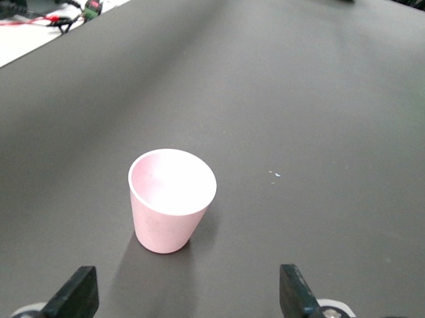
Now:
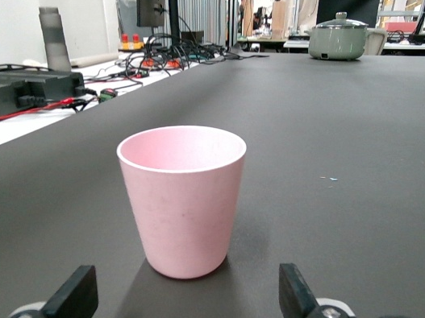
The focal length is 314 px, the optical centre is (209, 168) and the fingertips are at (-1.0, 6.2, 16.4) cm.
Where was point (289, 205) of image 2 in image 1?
[238, 197]
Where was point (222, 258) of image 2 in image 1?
[187, 241]
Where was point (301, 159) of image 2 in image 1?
[259, 147]
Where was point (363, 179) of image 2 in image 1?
[299, 179]
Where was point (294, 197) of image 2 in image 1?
[244, 190]
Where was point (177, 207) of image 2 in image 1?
[165, 226]
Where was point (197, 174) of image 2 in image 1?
[181, 216]
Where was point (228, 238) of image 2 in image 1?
[192, 232]
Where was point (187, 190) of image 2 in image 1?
[174, 221]
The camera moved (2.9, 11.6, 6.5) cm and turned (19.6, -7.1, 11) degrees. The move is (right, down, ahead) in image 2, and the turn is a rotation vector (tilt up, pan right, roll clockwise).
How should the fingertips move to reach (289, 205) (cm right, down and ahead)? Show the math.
Same point in image 1: (238, 197)
Lens distortion: small
Without the rotation = (238, 197) rotated by (-19.6, 7.1, -11) degrees = (300, 304)
Parallax in y = 304 − 205 = 99 px
Pixels from centre = 304 − 168 = 136 px
Depth = (focal length × move down − pixels from centre × move ahead) ÷ parallax = (314 × 11.6 − 136 × 6.5) ÷ 99 = (3642.4 − 884) ÷ 99 = 2758.4 ÷ 99 = 27.9 cm
Right of the camera = (x − centre x) × depth ÷ focal length = (289 − 209) × 27.9 ÷ 314 = 7.1 cm
Down from the camera = (y − centre y) × depth ÷ focal length = (205 − 168) × 27.9 ÷ 314 = 3.3 cm
Offset = (right, down, depth) − fingertips = (7.1, 3.3, 27.9) − (-1.0, 6.2, 16.4) = (8.1, -2.9, 11.5) cm
Between the fingers? no
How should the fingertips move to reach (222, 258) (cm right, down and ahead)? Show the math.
Same point in image 1: (187, 241)
Lens distortion: small
Without the rotation = (187, 241) rotated by (-19.6, 7.1, -11) degrees = (254, 369)
Parallax in y = 369 − 258 = 111 px
Pixels from centre = 369 − 168 = 201 px
Depth = (focal length × move down − pixels from centre × move ahead) ÷ parallax = (314 × 11.6 − 201 × 6.5) ÷ 111 = (3642.4 − 1306.5) ÷ 111 = 2335.9 ÷ 111 = 21.0 cm
Right of the camera = (x − centre x) × depth ÷ focal length = (222 − 209) × 21.0 ÷ 314 = 0.9 cm
Down from the camera = (y − centre y) × depth ÷ focal length = (258 − 168) × 21.0 ÷ 314 = 6.0 cm
Offset = (right, down, depth) − fingertips = (0.9, 6.0, 21.0) − (-1.0, 6.2, 16.4) = (1.9, -0.2, 4.6) cm
Between the fingers? no
